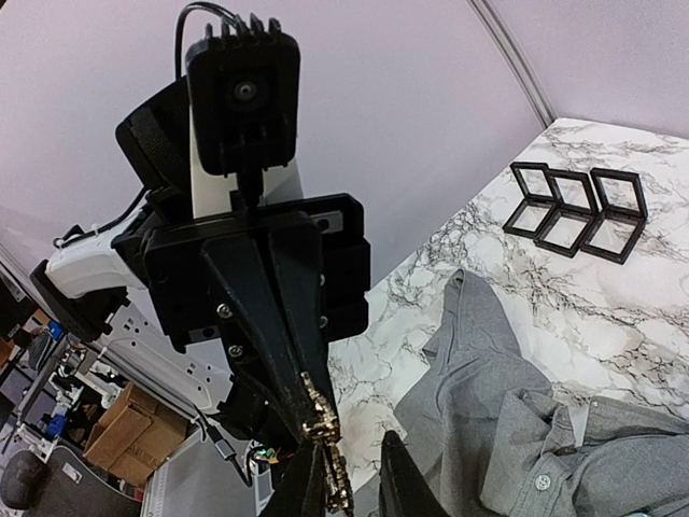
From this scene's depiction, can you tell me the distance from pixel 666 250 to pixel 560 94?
16.36 inches

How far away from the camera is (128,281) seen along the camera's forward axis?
0.288 metres

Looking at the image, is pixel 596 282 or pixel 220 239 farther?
pixel 596 282

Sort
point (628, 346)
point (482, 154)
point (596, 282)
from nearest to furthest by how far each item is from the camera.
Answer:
1. point (628, 346)
2. point (596, 282)
3. point (482, 154)

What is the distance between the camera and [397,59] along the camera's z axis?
57.1 cm

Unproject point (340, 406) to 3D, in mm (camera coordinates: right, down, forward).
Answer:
(-8, 221, 513)

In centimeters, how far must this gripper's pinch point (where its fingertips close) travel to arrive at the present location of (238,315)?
5.6

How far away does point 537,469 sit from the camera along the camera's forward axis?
21.7 cm

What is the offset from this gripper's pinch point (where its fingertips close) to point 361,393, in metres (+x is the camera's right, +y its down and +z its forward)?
(0.021, 0.144, 0.412)

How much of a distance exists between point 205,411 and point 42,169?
51.1 cm

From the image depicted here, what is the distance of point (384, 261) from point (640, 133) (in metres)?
0.521

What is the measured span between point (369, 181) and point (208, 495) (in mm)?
668

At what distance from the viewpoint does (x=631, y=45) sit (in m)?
0.349

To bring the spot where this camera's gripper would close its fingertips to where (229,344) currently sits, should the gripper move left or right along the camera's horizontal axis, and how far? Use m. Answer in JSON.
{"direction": "left", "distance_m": 0.049}

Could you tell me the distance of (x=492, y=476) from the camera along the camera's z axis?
248 millimetres

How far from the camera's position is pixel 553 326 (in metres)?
0.367

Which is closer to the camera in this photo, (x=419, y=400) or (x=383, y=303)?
(x=419, y=400)

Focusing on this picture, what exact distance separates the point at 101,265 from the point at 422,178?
0.546 metres

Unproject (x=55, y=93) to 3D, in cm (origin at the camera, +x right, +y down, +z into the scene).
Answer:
(-50.1, -28.2, 45.1)

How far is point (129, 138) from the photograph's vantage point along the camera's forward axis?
0.628ft

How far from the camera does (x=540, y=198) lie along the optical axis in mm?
508

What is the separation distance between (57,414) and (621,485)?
12.974 ft

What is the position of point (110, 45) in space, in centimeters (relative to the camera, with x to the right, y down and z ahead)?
(-39.0, -35.0, 45.2)

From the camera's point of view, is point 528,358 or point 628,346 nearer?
point 628,346

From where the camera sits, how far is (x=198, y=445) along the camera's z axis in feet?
2.354

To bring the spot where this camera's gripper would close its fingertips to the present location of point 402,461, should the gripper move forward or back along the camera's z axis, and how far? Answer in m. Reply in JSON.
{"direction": "back", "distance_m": 0.019}

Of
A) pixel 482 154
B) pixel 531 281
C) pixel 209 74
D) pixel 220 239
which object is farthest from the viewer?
pixel 482 154
